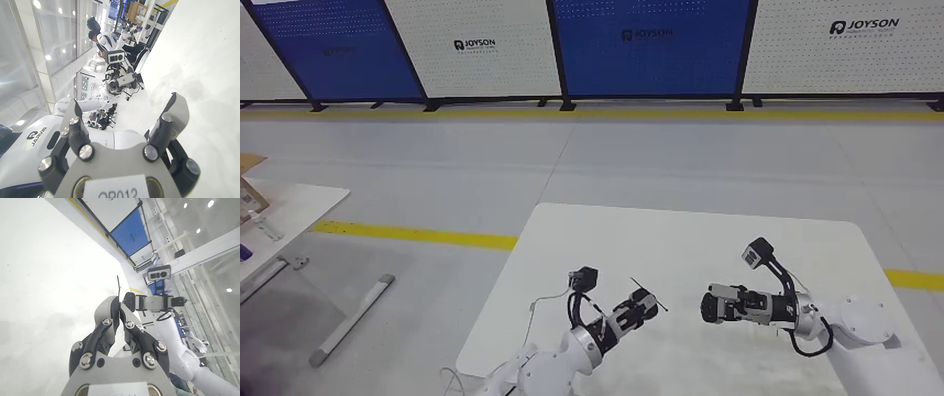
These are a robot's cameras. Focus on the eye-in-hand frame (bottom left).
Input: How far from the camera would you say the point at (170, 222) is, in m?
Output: Around 3.487 metres.
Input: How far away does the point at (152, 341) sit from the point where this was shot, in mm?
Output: Around 75 millimetres.
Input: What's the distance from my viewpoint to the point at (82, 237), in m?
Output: Around 0.391 metres.
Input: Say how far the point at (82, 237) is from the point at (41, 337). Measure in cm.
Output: Around 43.4 centimetres.
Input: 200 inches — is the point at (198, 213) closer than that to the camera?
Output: Yes.
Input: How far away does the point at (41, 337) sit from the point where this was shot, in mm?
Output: Around 165 millimetres.
